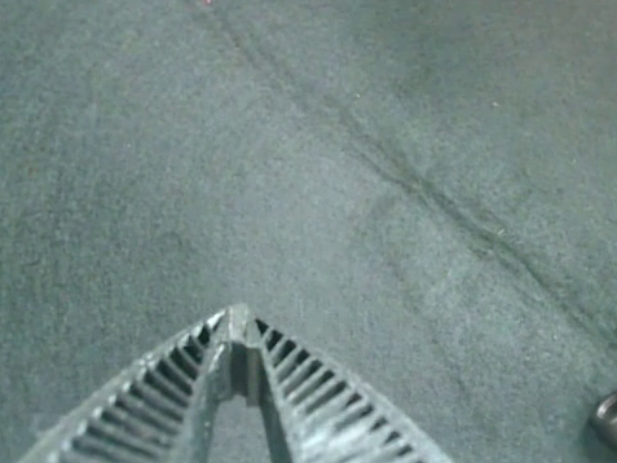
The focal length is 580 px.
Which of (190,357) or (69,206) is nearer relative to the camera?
(190,357)

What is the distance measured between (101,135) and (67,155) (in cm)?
1.3

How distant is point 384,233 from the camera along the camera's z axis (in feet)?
0.669

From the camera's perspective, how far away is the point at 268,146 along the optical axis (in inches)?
8.29

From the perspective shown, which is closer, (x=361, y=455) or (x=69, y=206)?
(x=361, y=455)

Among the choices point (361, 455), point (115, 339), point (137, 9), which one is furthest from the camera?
point (137, 9)

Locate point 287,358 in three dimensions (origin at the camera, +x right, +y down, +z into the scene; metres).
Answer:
(-0.004, 0.023, 0.105)

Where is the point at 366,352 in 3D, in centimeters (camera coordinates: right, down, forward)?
(1.8, 3.8, 18.4)

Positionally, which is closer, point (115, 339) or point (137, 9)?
point (115, 339)

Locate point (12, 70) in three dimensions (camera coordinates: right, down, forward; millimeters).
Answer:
(-103, -56, 206)

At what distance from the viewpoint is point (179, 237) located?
0.191 meters

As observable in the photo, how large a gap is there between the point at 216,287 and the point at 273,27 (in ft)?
0.364

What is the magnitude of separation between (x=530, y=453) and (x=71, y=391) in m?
0.139

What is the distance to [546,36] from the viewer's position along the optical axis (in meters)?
0.258

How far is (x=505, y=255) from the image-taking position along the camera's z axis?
0.682 ft

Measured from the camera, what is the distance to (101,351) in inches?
6.78

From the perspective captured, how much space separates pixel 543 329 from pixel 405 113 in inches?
3.70

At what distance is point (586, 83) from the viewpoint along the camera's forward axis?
0.822 feet

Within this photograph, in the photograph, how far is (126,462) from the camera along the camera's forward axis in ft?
0.275

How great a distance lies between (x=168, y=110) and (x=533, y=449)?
0.166 meters

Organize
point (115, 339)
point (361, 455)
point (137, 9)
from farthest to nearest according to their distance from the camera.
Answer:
point (137, 9) → point (115, 339) → point (361, 455)

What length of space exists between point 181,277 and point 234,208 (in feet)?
0.098

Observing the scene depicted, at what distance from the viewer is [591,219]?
221 mm
